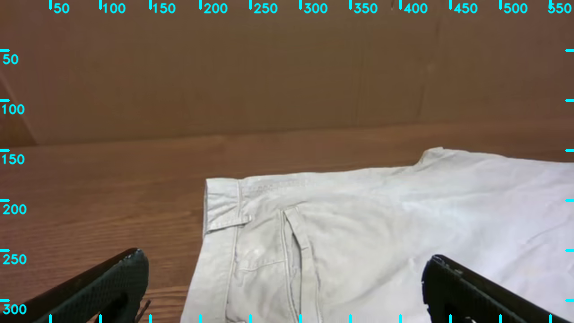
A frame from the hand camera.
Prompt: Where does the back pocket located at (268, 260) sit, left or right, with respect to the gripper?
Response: Left.

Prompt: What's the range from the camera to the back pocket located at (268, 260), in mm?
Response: 290mm.

